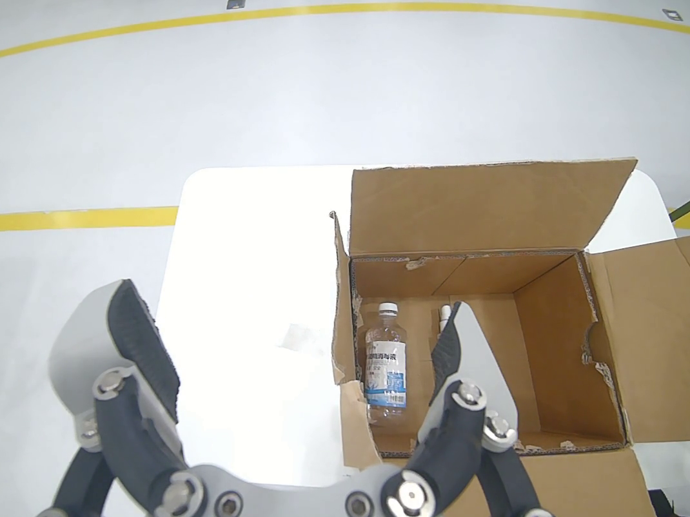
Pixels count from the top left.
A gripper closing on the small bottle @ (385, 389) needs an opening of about 5.4 cm.
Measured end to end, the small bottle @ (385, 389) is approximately 18.2 cm.
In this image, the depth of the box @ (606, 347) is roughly 34.0 cm.
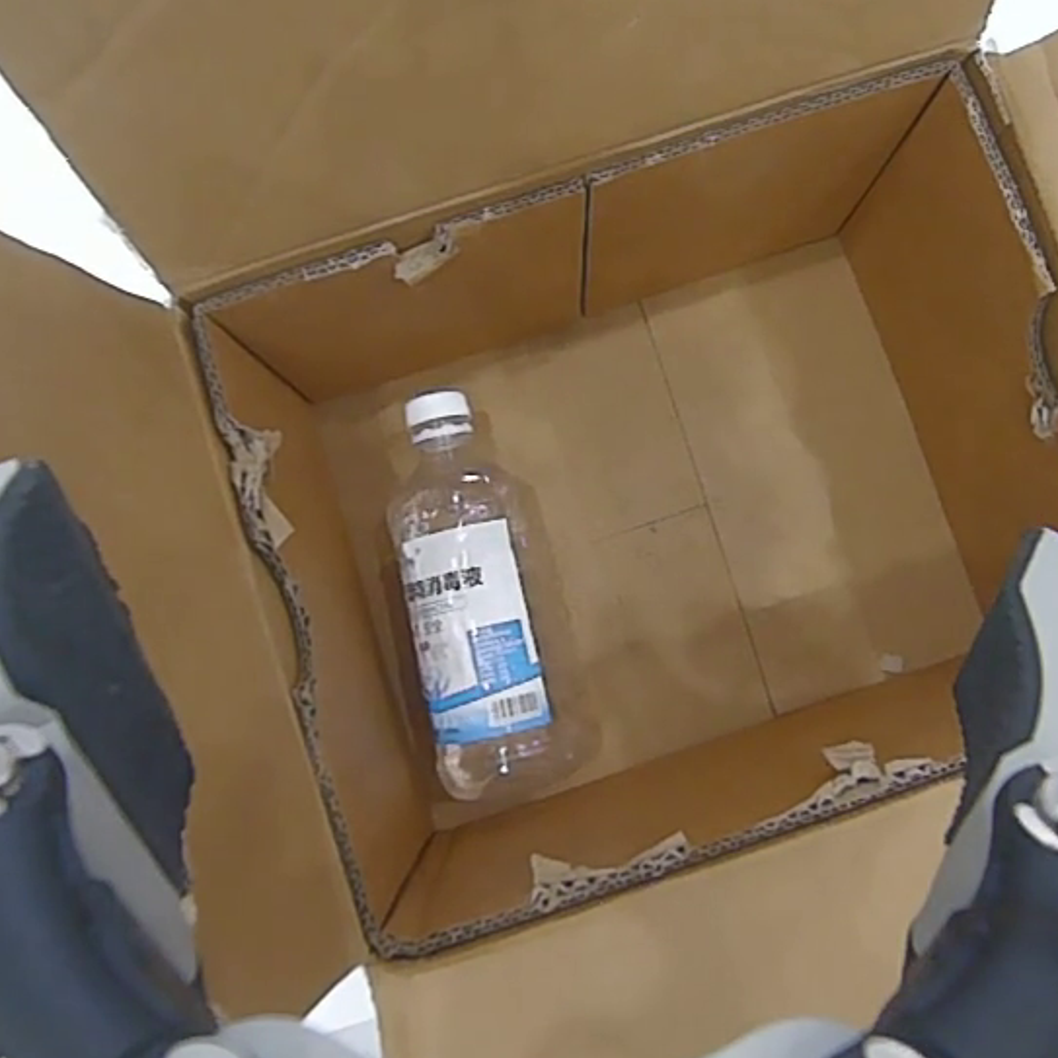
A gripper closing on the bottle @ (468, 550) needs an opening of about 6.1 cm.
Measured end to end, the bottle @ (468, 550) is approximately 18.0 cm.
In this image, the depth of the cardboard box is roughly 30.8 cm.
